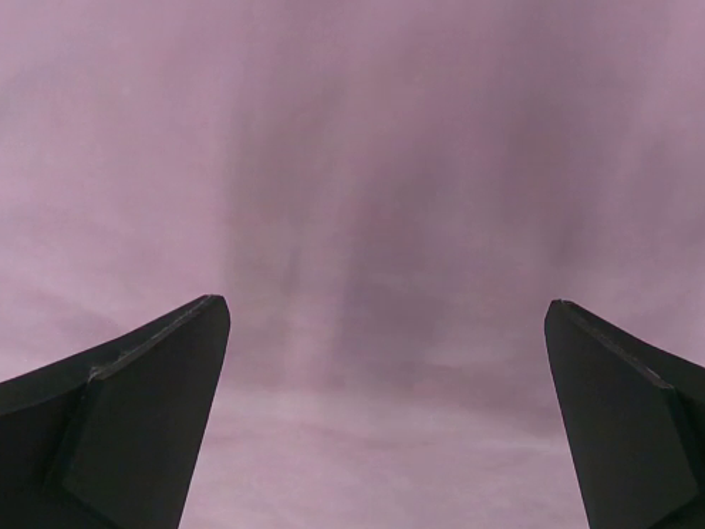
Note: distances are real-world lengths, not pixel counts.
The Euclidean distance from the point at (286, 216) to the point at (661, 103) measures 11.3 centimeters.
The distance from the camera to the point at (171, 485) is 12.0 centimeters.
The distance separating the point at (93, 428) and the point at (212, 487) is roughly 13.1 centimeters.
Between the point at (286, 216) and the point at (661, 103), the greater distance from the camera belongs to the point at (286, 216).
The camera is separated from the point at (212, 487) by 20.7 centimeters.
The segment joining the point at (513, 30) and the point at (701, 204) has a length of 7.2 centimeters.
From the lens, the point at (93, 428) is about 8.9 centimeters away.
